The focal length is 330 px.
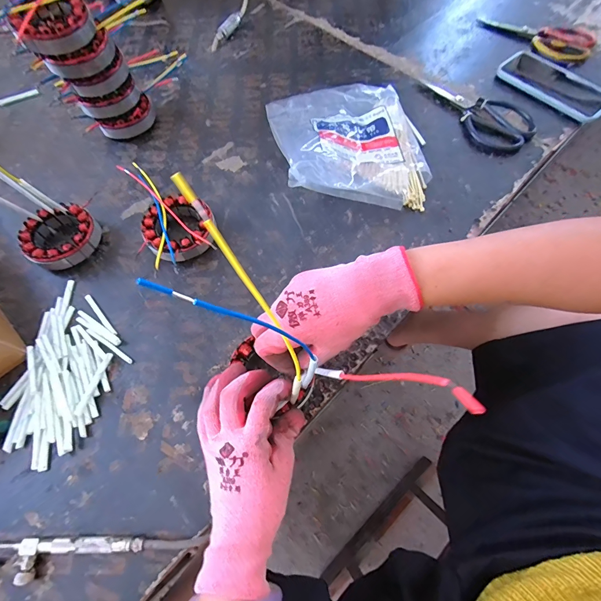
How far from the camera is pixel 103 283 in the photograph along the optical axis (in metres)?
0.407

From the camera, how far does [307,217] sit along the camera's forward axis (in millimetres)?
445

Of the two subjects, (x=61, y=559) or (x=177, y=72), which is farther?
(x=177, y=72)

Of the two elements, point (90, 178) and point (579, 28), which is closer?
point (90, 178)

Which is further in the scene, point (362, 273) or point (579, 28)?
point (579, 28)

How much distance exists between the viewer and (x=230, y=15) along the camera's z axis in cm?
61.7

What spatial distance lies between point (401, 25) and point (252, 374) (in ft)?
2.321

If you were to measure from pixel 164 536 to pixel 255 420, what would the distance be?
0.458ft

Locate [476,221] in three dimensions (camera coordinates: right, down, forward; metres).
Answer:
(0.228, -0.102, 0.430)

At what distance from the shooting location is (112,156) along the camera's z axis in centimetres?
50.2

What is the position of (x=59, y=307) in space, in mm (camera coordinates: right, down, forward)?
(-282, 8, 389)

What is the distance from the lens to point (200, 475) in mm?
319

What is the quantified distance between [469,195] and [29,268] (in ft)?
1.912

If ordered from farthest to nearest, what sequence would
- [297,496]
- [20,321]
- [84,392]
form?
[297,496], [20,321], [84,392]

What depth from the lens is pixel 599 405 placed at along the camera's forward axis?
14.96 inches

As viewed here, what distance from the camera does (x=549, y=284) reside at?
23.5 centimetres

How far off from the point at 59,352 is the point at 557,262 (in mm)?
465

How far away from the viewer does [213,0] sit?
662 millimetres

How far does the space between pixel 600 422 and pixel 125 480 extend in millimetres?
511

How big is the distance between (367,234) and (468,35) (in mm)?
486

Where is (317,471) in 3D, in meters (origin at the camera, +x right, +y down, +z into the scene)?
(0.041, 0.424, 0.822)

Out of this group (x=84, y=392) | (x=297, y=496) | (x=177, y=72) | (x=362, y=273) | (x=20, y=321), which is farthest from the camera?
(x=297, y=496)

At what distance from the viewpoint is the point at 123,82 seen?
0.470m
